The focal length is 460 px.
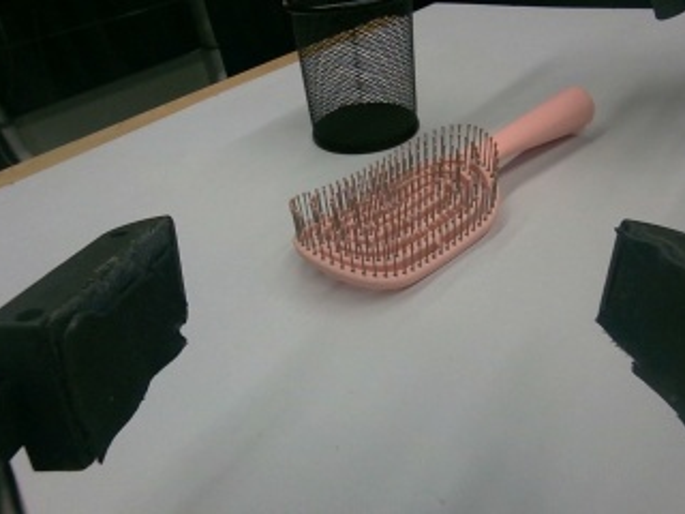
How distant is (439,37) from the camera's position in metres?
0.540

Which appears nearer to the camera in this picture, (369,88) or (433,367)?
(433,367)

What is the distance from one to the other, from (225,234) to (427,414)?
0.540ft

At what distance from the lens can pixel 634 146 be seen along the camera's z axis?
0.292m

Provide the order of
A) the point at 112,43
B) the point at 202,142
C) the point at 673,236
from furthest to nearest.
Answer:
the point at 112,43 → the point at 202,142 → the point at 673,236

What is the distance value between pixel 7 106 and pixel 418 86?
148.1 centimetres

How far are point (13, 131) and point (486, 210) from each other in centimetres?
159.0

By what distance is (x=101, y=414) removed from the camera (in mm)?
70

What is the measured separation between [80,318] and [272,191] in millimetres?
248

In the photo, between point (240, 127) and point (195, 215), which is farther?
point (240, 127)

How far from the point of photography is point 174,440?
171 mm

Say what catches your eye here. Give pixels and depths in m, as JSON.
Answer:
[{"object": "brush", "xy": [412, 204], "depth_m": 0.246}, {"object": "cup", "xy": [358, 73], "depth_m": 0.299}]

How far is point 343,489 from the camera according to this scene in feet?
0.484

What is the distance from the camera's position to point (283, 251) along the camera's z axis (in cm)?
25.4

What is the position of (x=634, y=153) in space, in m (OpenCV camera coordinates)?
(0.186, -0.066, 0.286)

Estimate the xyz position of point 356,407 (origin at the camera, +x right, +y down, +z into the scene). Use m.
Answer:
(0.005, 0.056, 0.171)

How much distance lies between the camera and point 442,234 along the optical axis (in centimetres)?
23.0

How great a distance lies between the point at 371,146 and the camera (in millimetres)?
328
